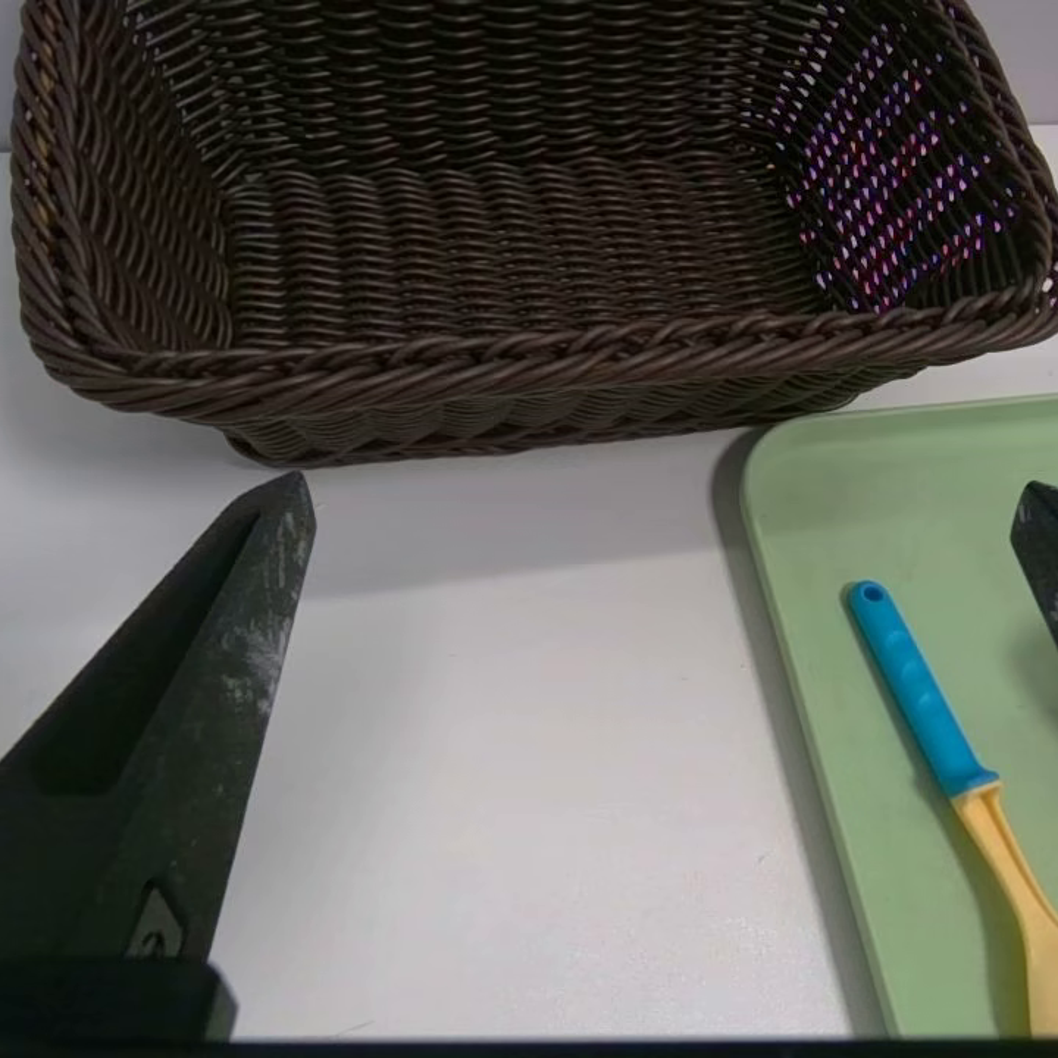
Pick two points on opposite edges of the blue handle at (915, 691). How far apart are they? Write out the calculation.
Physical size ≈ 7.5 cm
Endpoints: (852, 585), (972, 787)
Size in the image = √((972 − 852)² + (787 − 585)²) = 235 px
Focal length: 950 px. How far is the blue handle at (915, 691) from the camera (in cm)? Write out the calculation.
Depth = focal length × physical size / size in the image = 950 × 7.5 / 235 = 30.3 cm
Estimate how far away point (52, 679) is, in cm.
29.3
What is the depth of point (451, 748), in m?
0.297
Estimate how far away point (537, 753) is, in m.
0.299
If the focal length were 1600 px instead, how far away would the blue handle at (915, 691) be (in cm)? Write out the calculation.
Depth = focal length × physical size / size in the image = 1600 × 7.5 / 235 = 51.1 cm
